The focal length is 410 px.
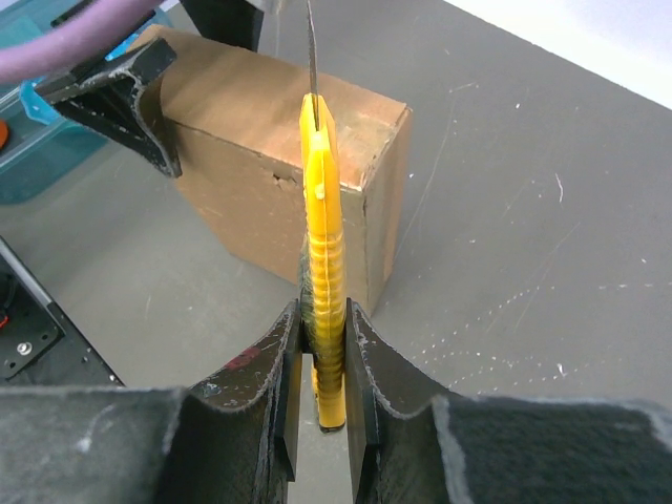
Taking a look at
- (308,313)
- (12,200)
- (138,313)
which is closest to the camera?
(308,313)

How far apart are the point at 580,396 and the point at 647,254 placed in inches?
7.40

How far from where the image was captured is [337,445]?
1.302ft

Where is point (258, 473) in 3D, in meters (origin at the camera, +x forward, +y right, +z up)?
(0.067, -0.013, -0.035)

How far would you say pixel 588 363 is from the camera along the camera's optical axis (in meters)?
0.414

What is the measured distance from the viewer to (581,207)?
19.25 inches

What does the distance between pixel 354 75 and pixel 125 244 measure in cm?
39.1

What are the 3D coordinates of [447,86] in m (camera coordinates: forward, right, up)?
(0.579, 0.158, 0.239)

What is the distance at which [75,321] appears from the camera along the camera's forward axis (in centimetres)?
46.5

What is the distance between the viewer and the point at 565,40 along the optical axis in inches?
23.56

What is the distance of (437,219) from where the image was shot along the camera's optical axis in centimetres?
49.2

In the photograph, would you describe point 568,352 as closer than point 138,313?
Yes

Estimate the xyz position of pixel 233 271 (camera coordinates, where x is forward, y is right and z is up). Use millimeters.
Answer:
(479, -119, -19)

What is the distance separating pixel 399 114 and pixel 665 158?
48.0 centimetres

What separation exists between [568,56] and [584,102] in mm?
92

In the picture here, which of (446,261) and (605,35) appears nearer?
(446,261)

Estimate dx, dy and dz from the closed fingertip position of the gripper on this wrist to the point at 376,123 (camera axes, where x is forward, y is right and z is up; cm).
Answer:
(7.2, 2.5, 9.1)

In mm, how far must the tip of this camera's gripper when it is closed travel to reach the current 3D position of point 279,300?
319

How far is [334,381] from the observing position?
0.428 ft

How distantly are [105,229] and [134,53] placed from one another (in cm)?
40.5

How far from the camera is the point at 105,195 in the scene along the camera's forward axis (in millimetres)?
535

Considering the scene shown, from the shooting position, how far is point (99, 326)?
1.515ft

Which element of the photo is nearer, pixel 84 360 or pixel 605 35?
pixel 84 360

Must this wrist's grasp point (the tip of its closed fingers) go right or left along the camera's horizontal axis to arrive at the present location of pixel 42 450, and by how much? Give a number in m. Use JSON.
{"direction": "left", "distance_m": 0.018}

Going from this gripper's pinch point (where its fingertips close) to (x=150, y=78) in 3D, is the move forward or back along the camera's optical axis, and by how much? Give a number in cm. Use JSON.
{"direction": "forward", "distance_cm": 2.0}

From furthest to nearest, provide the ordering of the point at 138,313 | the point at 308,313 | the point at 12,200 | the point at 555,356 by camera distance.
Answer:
the point at 12,200, the point at 138,313, the point at 555,356, the point at 308,313

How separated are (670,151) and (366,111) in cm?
50.4
